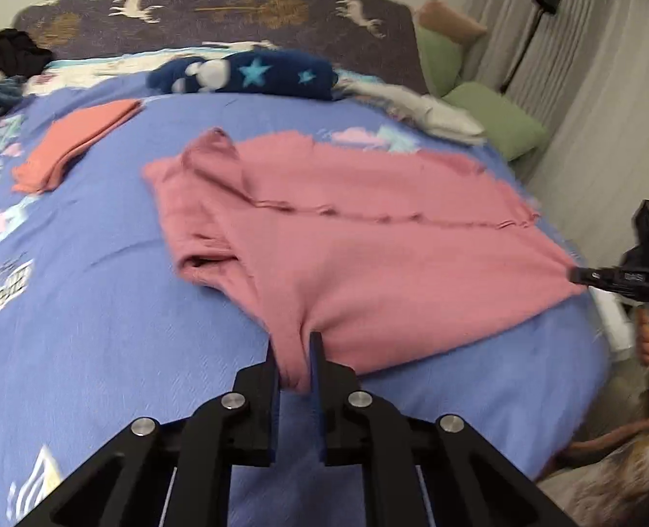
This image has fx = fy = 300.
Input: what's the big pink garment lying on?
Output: the bed
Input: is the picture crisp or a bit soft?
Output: a bit soft and blurry
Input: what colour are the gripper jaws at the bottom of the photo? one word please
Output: black
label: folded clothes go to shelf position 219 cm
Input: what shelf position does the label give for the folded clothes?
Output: the label says they go at 219 cm.
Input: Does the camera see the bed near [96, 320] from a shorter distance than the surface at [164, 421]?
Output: No.
